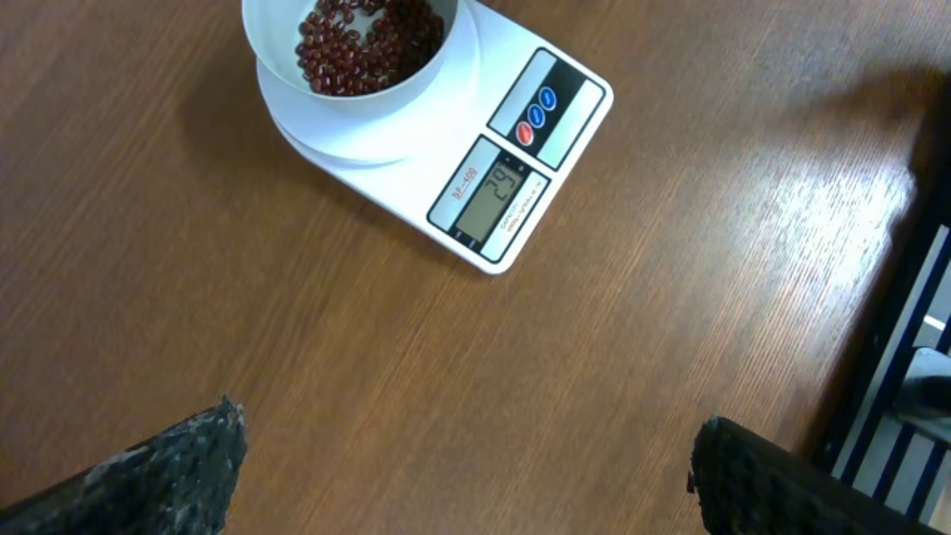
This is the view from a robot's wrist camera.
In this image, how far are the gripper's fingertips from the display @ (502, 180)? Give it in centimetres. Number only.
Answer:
23.8
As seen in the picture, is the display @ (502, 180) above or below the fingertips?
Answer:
above
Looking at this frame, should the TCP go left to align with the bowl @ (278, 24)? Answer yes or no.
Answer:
yes
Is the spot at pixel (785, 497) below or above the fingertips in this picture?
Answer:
below
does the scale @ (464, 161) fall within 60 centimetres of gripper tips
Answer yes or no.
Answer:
yes
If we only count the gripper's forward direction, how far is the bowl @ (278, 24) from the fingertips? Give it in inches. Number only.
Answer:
9.8
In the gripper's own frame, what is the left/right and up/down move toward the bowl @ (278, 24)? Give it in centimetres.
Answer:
11.7 left, 7.7 up
